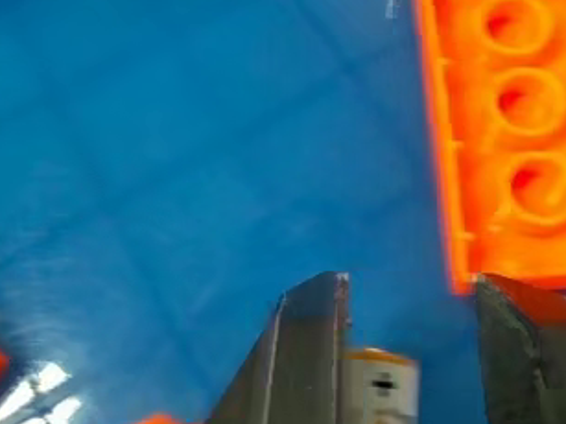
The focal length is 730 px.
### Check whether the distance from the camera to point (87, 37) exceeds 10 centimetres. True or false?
True.

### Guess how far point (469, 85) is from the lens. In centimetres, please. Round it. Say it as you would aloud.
Thirteen centimetres.

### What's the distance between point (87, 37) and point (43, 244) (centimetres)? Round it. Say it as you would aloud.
Four centimetres.

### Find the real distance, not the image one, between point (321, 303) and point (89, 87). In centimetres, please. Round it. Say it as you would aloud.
Eight centimetres.

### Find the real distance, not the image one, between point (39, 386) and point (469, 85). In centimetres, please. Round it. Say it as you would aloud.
Nine centimetres.

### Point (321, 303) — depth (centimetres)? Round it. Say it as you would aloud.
Eight centimetres.

